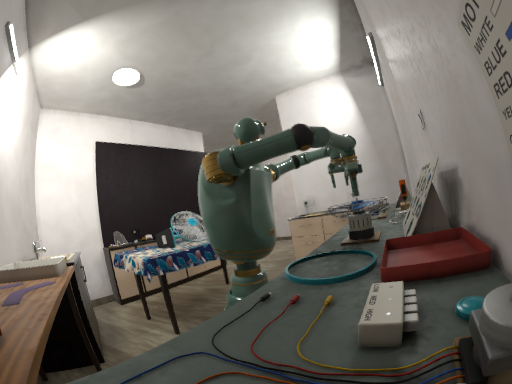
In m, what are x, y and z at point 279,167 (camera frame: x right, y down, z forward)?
(0.136, -0.142, 1.310)

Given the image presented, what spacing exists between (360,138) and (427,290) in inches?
112.59

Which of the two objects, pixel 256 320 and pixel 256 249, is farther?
pixel 256 249

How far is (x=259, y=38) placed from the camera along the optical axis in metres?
2.044

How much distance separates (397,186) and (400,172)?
7.28 inches

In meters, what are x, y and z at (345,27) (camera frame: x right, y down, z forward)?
(0.975, -1.792, 1.902)

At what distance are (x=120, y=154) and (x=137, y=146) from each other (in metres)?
0.350

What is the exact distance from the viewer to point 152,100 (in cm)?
287.7

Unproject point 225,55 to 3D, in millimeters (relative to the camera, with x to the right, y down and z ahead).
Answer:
(-346, -1550, 2259)

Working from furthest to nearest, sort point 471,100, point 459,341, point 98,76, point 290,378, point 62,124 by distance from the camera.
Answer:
point 62,124
point 98,76
point 471,100
point 290,378
point 459,341

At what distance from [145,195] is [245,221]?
117.15 inches

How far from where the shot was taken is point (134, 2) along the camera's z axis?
3.923 ft

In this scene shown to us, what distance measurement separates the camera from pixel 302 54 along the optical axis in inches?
95.13

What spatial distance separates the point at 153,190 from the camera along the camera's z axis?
344.1 cm

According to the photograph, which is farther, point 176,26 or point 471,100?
point 176,26

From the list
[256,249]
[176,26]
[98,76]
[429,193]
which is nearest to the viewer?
[429,193]

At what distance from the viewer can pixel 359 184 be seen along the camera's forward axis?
284.2 centimetres

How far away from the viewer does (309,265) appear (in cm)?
69.3

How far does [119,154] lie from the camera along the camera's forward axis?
300.9cm

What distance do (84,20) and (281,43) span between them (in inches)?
79.79

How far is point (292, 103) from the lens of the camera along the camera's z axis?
334.6 centimetres

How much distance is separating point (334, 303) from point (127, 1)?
7.318 feet
